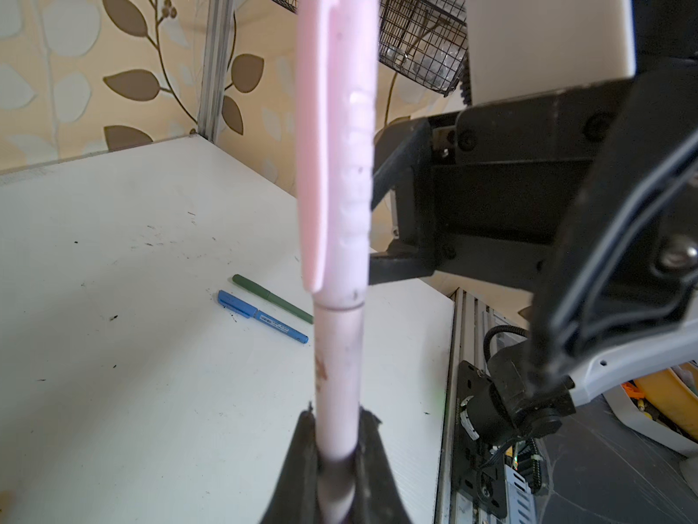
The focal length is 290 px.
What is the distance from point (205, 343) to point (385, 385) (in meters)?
0.25

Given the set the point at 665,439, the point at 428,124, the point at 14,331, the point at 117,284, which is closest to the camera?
the point at 428,124

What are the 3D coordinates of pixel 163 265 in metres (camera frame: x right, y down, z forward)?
(-0.262, 0.005, 0.401)

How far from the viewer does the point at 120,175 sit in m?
0.49

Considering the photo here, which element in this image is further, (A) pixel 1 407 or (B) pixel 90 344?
(B) pixel 90 344

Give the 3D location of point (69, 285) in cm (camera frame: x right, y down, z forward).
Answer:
(-32.9, 2.6, 32.9)

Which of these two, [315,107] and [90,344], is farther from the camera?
[90,344]

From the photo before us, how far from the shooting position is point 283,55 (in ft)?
2.02

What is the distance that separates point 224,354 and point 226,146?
0.59 m

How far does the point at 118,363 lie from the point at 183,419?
0.09 meters

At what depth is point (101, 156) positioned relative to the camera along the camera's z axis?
0.50 m

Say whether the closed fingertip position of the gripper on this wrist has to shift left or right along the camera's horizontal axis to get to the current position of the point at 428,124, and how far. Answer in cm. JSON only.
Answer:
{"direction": "right", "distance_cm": 3.8}

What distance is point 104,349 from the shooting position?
0.987ft

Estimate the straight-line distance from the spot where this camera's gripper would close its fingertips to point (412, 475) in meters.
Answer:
0.33

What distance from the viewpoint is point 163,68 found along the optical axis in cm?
56.3

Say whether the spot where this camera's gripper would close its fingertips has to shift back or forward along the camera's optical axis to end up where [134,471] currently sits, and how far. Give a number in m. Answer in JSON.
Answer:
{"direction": "forward", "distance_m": 0.154}

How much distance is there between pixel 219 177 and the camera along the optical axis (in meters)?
0.60

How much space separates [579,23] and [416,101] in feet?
1.74

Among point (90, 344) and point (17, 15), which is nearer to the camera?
point (90, 344)

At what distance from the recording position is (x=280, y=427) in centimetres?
32.3

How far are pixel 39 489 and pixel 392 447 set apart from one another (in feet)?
1.09

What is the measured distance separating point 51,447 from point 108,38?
0.55 m

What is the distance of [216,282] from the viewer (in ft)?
1.38

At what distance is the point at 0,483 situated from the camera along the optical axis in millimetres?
211

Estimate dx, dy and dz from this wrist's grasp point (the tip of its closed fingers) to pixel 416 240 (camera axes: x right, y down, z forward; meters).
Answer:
(0.035, -0.060, 0.041)

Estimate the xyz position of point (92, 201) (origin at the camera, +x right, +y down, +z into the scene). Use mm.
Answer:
(-389, -85, 424)

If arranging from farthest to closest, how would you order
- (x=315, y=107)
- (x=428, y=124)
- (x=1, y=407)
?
(x=1, y=407) → (x=428, y=124) → (x=315, y=107)
